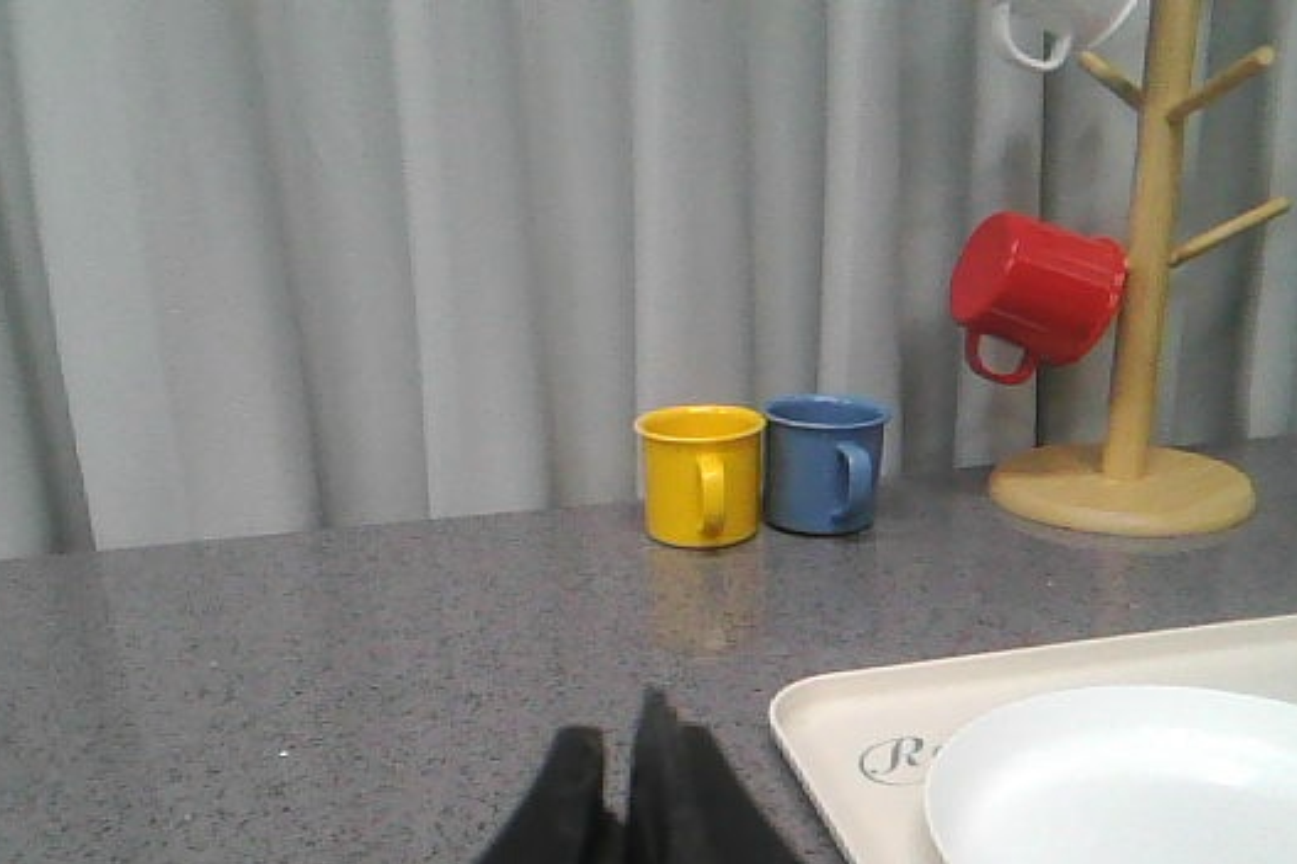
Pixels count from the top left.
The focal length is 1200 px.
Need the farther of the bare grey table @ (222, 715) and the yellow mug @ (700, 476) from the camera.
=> yellow mug
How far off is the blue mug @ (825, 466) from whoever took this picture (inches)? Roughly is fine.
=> 27
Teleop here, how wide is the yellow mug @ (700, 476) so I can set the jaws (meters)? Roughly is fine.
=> 0.07
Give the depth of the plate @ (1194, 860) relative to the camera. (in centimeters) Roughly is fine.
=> 39
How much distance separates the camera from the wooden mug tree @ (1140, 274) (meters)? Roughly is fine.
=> 0.69
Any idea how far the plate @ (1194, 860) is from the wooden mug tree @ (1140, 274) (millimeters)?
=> 407
